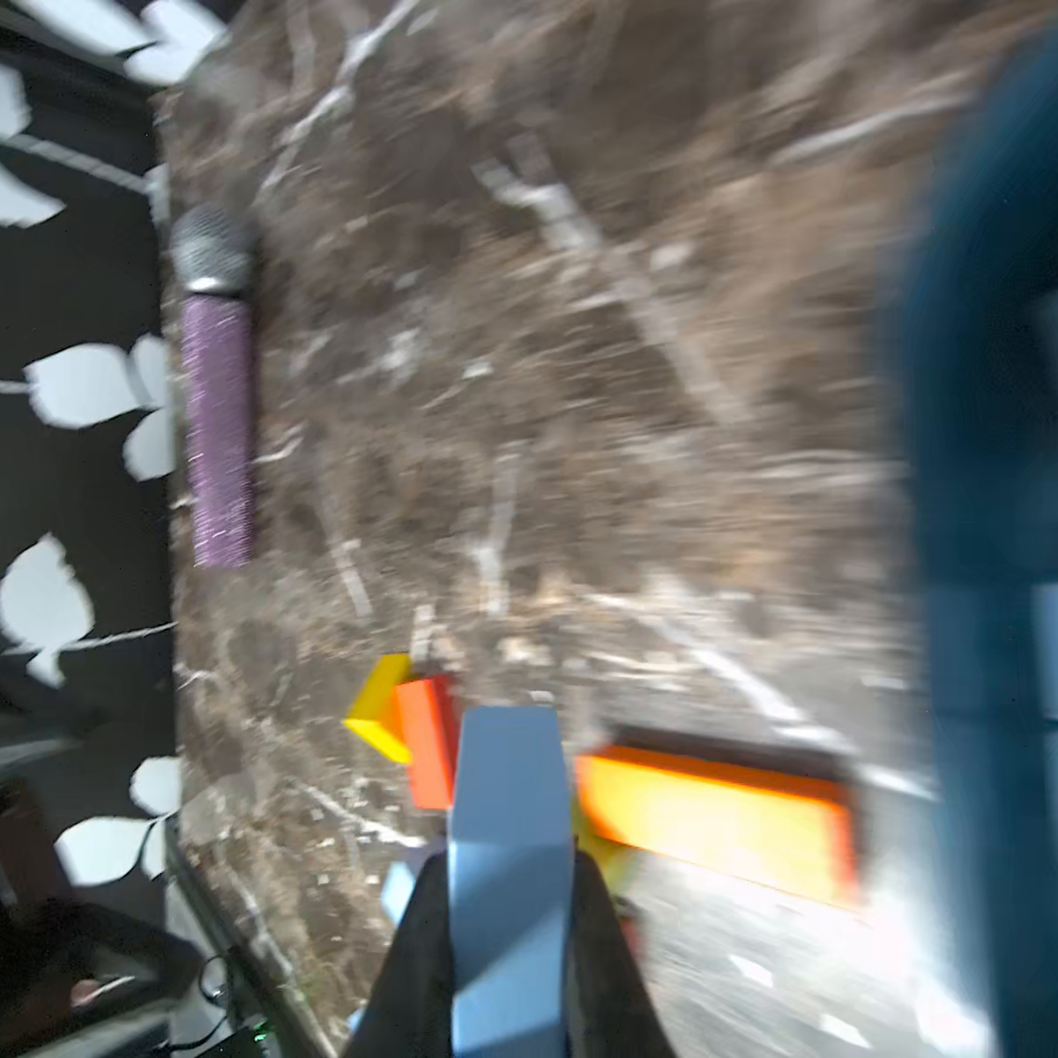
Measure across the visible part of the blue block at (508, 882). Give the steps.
Actual size ≈ 1.5 cm
Edge pixels: (449, 882), (572, 882)
Apparent size = 572 - 449 = 123 px
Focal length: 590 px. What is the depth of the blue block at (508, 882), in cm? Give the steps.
Distance from the camera = focal length * actual size / apparent size = 590 * 1.5 / 123 = 7.2 cm
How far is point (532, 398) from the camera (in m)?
0.253
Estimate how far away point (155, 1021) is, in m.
0.160
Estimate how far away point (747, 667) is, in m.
0.195
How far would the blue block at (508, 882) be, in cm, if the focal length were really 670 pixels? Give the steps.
Distance from the camera = focal length * actual size / apparent size = 670 * 1.5 / 123 = 8.2 cm
